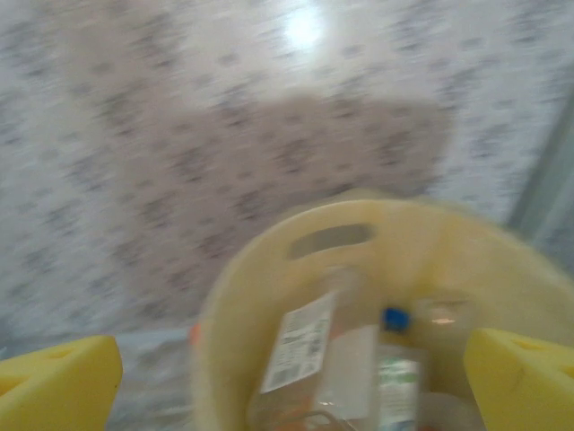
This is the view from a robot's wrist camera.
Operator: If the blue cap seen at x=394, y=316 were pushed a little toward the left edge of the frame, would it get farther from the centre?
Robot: No
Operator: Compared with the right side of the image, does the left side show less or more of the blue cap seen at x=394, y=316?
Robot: Less
